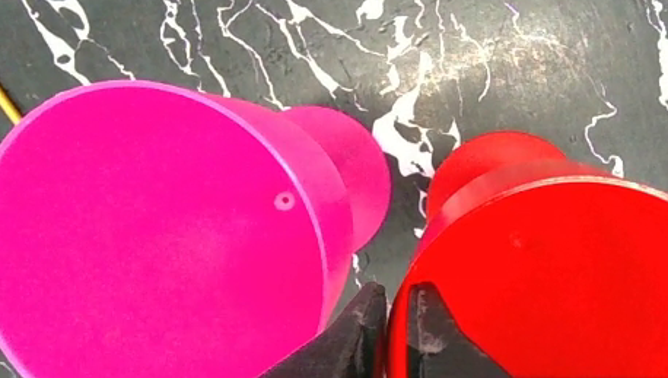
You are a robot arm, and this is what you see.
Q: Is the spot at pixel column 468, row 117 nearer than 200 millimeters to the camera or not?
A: nope
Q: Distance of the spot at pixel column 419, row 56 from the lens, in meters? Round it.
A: Measured from the camera, the spot at pixel column 419, row 56 is 0.29 meters away.
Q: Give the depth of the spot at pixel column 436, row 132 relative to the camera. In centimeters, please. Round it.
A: The spot at pixel column 436, row 132 appears at a camera distance of 29 centimeters.
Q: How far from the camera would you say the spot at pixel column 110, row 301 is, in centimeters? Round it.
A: Measured from the camera, the spot at pixel column 110, row 301 is 18 centimeters away.
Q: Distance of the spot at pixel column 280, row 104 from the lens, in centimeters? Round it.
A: The spot at pixel column 280, row 104 has a depth from the camera of 31 centimeters.
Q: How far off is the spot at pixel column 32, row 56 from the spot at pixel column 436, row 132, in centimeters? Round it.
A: The spot at pixel column 436, row 132 and the spot at pixel column 32, row 56 sit about 20 centimeters from each other.
